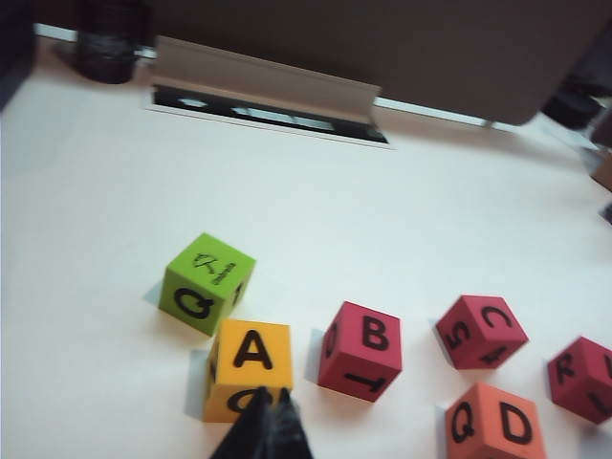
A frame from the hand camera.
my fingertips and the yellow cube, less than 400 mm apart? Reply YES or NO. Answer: YES.
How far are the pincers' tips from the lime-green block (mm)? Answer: 244 mm, roughly.
